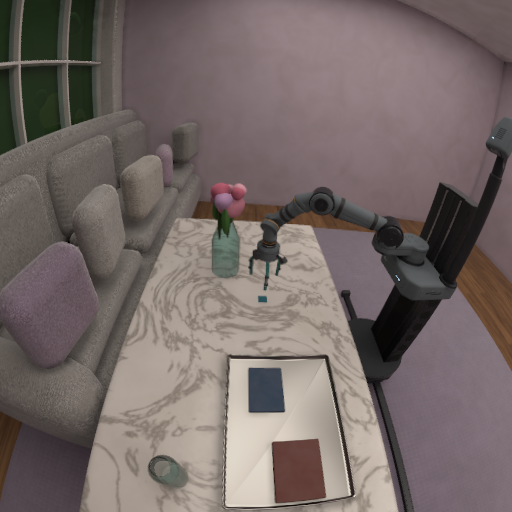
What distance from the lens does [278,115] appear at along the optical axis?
2.722 m

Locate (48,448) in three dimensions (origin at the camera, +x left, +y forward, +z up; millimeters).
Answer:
(1105, 825, -1025)

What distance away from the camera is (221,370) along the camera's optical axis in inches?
38.03

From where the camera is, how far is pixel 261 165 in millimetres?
3080

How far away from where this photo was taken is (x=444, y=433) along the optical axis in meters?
1.065

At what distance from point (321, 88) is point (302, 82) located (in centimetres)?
22.9

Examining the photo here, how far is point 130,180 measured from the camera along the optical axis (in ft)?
4.767

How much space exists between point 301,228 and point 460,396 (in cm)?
173.8

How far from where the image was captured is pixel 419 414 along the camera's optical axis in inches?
47.30

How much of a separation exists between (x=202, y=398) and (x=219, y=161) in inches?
108.19

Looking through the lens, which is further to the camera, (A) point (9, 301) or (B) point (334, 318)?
(B) point (334, 318)

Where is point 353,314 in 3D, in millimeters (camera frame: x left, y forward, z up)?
(-732, 1863, -439)

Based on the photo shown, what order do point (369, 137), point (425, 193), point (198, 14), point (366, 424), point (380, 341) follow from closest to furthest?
1. point (366, 424)
2. point (380, 341)
3. point (198, 14)
4. point (369, 137)
5. point (425, 193)

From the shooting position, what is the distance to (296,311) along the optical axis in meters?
1.263

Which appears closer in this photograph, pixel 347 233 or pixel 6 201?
pixel 6 201

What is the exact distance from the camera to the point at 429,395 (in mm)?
1303

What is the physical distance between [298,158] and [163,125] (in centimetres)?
167.2

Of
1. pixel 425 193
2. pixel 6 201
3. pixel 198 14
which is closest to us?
pixel 6 201

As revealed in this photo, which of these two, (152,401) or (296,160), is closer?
(152,401)

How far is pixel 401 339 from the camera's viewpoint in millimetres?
1155

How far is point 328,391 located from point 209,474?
537 millimetres

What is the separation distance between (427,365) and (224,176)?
2903 mm

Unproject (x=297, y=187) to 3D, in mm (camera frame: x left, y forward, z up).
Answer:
(-527, 3257, 870)
